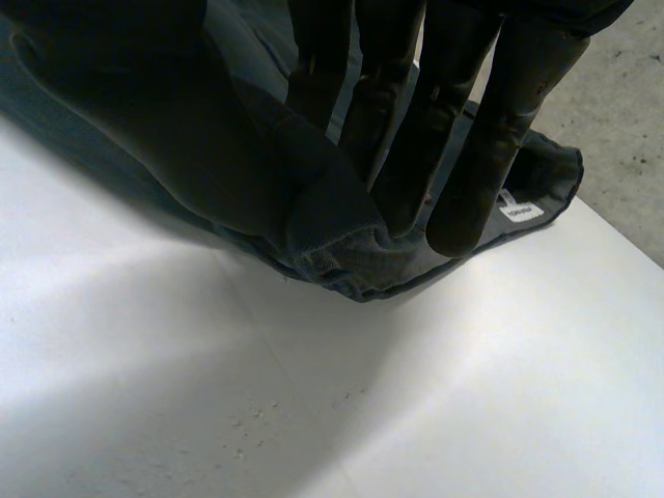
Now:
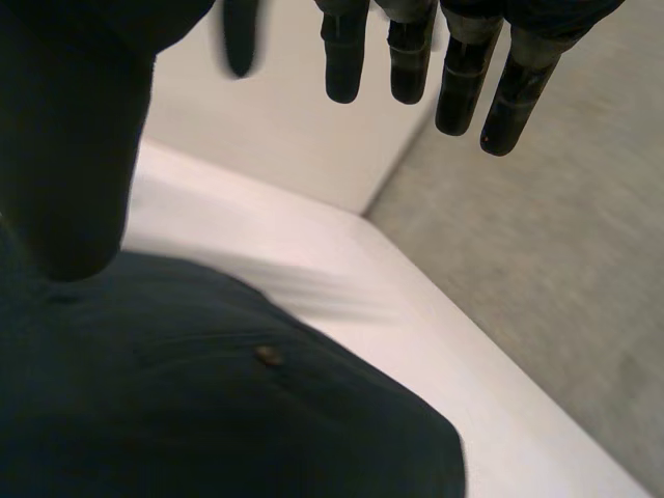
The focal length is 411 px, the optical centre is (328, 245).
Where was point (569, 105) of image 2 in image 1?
out of view
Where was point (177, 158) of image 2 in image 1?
out of view
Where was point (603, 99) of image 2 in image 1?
out of view
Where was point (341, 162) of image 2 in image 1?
out of view
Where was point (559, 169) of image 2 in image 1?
out of view
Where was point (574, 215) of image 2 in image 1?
out of view
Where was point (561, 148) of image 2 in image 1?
out of view
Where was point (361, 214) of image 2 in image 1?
out of view
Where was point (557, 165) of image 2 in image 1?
out of view
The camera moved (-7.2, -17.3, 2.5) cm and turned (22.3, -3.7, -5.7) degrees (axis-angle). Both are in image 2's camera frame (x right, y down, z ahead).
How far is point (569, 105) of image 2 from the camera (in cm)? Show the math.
Match in image 1: out of view, so can't triangulate
Depth ≈ 68.8 cm
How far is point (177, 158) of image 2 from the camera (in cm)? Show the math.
Match in image 1: out of view, so can't triangulate
Depth ≈ 65.9 cm
